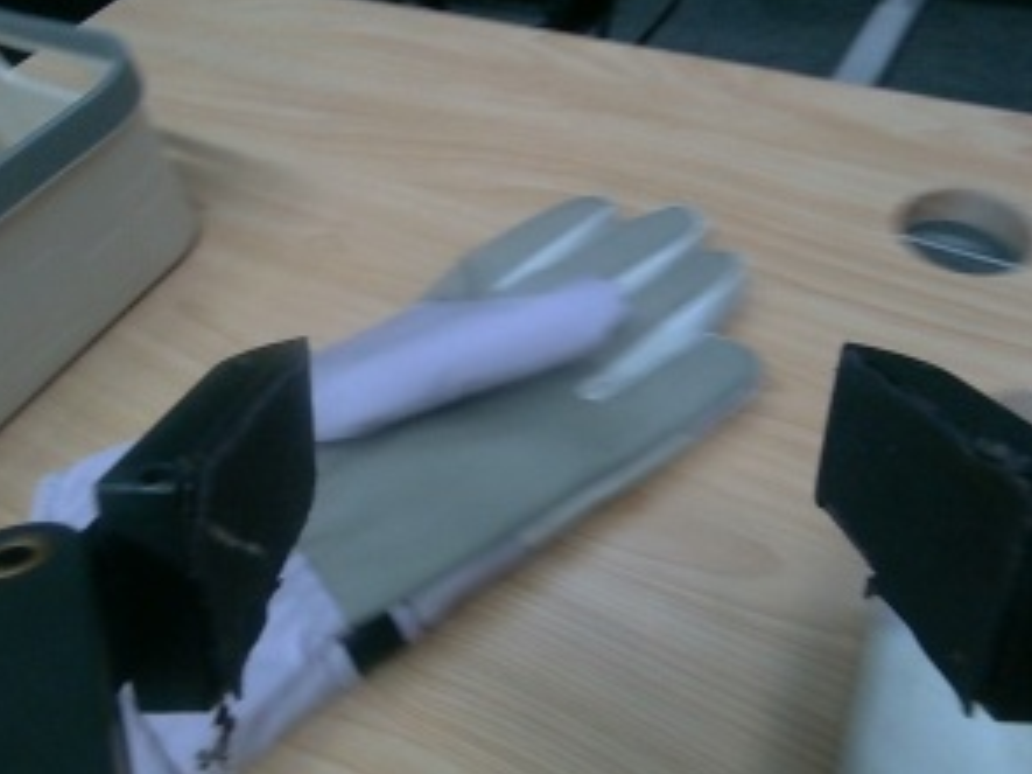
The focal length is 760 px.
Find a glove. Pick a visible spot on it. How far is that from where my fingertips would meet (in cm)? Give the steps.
Where the fingertips would meet: pixel (551, 415), depth ≈ 11.2 cm
Glove: pixel (453, 488), depth ≈ 22.4 cm
Forward = object depth - fingertip depth = 22.4 - 11.2 = 11.2 cm
Right of the fingertips ≈ -2.0 cm
Down from the fingertips ≈ 3.0 cm
Total distance = √(forward² + right² + down²) = √(11.2² + (-2.0)² + 3.0²) = 11.8 cm
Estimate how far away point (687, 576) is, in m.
0.226
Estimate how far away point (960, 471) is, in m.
0.073
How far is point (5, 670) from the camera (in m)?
0.050
